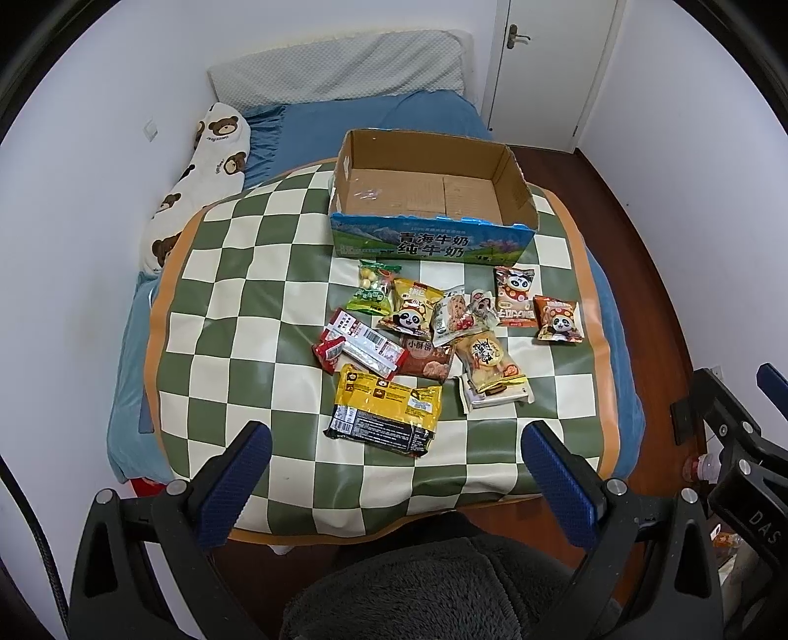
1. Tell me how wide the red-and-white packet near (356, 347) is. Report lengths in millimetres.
Approx. 43 mm
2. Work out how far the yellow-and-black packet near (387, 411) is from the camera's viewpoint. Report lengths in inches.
Approx. 13.3 in
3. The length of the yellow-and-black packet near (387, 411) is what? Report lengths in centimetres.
Approx. 12.3 cm
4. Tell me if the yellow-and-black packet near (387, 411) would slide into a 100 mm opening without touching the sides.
Yes
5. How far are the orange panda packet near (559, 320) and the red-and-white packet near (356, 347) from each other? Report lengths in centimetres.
Approx. 28.1 cm
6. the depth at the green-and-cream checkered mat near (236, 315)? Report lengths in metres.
Approx. 0.380 m
